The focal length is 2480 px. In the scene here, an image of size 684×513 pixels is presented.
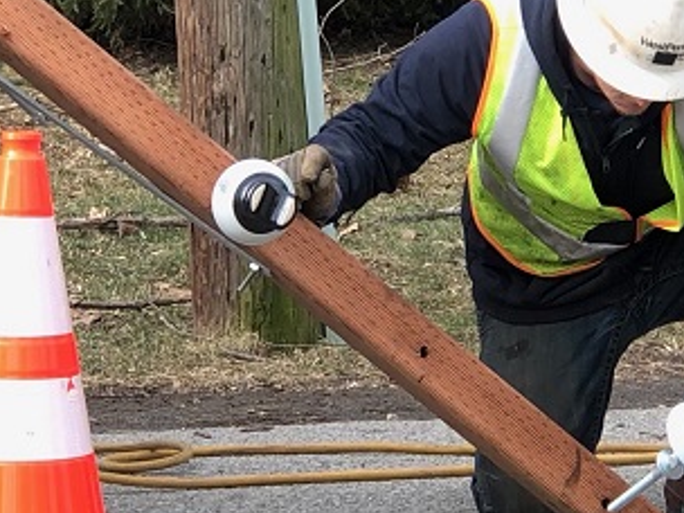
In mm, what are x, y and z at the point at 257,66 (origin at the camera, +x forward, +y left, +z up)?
(7595, 258, 582)

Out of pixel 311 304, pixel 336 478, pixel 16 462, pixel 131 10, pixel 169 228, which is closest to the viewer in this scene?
pixel 16 462

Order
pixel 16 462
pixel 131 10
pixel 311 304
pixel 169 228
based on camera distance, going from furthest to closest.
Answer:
1. pixel 131 10
2. pixel 169 228
3. pixel 311 304
4. pixel 16 462

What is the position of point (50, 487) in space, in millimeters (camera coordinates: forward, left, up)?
(3910, 460, -364)

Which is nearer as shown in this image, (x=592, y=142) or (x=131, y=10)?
(x=592, y=142)

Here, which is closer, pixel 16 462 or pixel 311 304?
pixel 16 462

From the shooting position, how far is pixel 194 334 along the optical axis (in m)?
7.84

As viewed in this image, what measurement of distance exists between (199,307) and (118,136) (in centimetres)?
330

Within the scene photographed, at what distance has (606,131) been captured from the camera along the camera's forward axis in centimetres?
484

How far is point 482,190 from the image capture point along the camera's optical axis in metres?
5.07

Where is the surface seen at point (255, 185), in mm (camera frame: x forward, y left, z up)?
(4308, 151, 123)

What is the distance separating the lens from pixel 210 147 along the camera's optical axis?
4.55 m

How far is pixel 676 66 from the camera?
4.61 meters

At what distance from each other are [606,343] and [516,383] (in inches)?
8.2

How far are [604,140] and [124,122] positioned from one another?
3.16 ft

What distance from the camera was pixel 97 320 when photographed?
8.08m

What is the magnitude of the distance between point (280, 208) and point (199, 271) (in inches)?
134

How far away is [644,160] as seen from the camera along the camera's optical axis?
16.1ft

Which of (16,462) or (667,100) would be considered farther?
(667,100)

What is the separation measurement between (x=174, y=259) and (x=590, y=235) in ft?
13.1

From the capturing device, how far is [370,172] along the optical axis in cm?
474

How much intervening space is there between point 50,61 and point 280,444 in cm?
186

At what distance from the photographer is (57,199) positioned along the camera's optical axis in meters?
10.0
